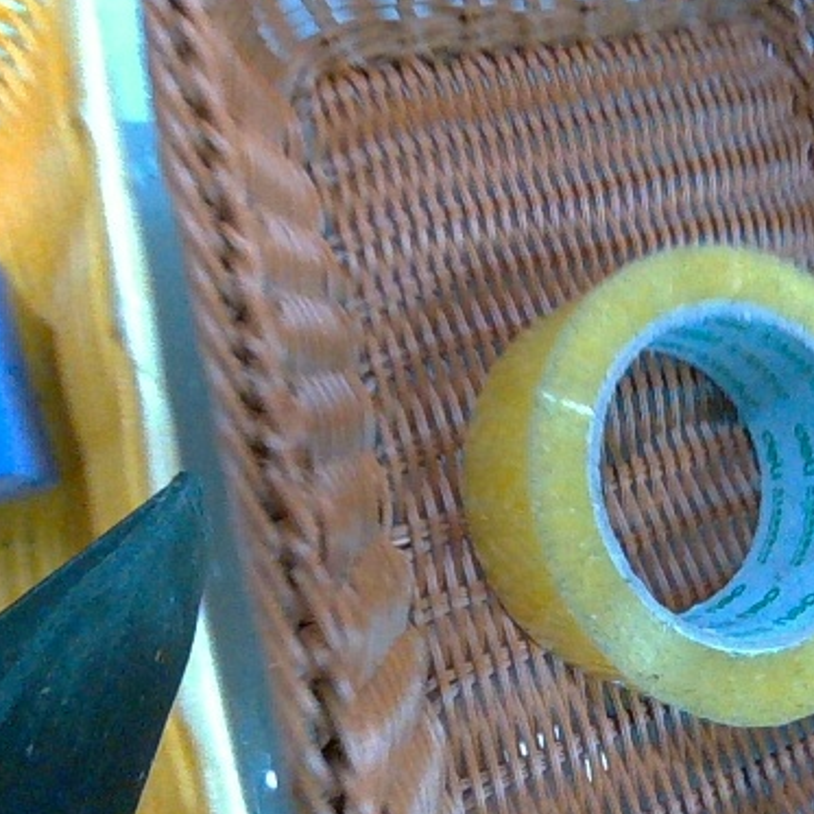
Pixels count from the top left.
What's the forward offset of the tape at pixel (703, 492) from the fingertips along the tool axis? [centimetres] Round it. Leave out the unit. 12
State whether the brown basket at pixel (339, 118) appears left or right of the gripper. left
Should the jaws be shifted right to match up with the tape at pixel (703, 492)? yep
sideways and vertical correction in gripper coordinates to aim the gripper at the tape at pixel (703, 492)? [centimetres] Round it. 6 to the right / 10 down
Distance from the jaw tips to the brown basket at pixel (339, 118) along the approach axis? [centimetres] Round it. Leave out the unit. 17
